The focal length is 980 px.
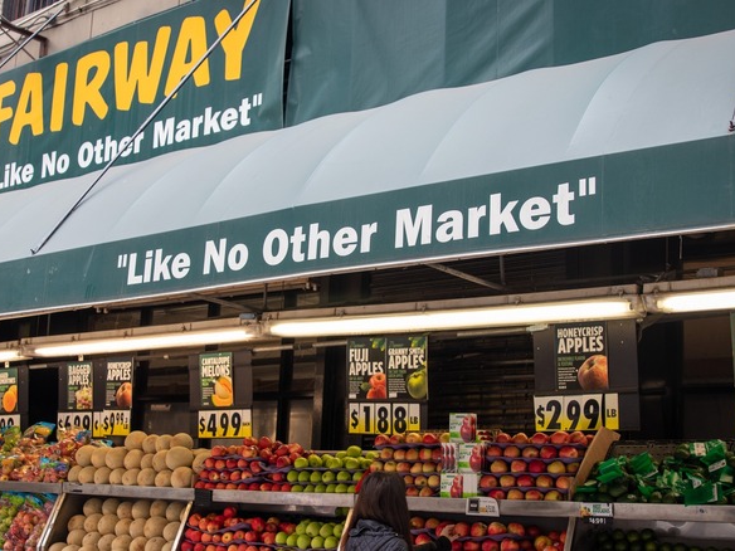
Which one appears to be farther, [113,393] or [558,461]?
[113,393]

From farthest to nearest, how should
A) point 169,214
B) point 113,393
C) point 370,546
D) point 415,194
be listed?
point 113,393 > point 169,214 > point 415,194 > point 370,546

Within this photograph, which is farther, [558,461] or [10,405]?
[10,405]

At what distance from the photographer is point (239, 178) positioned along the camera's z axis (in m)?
7.49

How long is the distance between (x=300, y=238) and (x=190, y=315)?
508 cm

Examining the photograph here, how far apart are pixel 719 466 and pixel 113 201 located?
211 inches

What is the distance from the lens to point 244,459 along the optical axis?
7845mm

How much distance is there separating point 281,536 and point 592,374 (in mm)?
2621

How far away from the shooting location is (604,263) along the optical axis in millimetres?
8185

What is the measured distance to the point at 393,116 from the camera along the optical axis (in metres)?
7.12

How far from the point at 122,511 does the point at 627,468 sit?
4747mm

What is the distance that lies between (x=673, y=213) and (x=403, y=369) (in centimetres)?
338

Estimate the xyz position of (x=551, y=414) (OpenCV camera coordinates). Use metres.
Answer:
(1.34, 1.01, 7.15)

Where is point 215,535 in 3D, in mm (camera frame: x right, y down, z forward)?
(-1209, 2072, 7770)

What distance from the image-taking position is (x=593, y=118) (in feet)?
18.4

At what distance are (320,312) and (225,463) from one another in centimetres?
151

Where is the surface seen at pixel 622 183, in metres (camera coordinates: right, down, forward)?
(1.31, -0.48, 5.11)

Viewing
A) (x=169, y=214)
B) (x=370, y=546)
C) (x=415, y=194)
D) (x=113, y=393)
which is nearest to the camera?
(x=370, y=546)

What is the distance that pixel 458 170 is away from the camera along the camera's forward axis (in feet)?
19.4

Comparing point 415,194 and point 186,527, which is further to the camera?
point 186,527

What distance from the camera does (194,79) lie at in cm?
939

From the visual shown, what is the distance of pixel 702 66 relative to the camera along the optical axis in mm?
5528

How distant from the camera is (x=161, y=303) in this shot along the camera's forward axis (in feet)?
37.5
